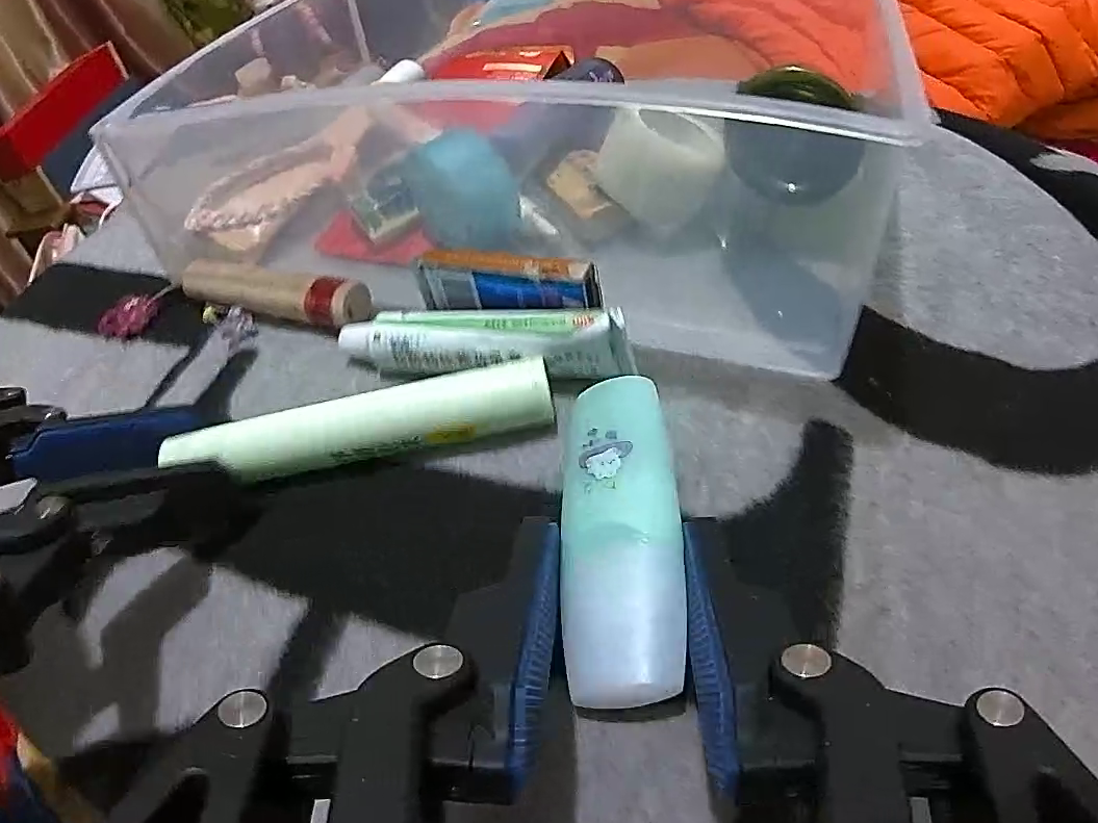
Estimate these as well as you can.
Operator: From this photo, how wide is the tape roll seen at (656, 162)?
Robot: 0.024 m
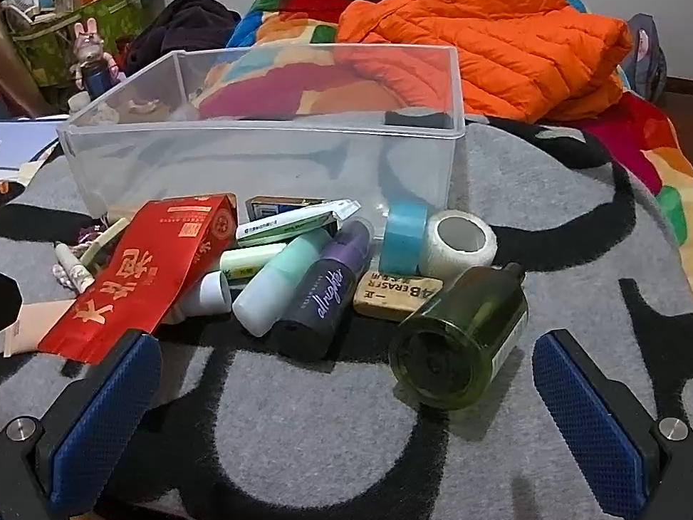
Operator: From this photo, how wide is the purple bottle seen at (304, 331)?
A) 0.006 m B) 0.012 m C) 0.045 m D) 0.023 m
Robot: D
